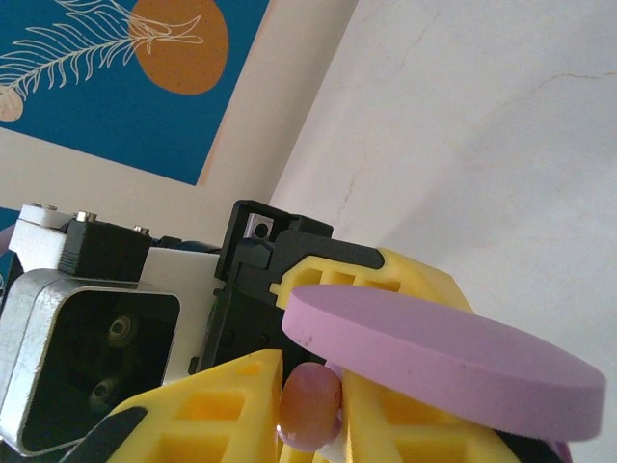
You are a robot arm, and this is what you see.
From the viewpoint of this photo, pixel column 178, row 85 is 0.634 m away.
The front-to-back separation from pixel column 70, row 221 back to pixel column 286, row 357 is 0.047 m.
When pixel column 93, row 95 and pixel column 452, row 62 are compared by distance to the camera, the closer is pixel column 452, row 62.
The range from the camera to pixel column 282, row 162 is 0.796 m.
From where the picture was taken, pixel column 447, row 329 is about 0.070 m away.
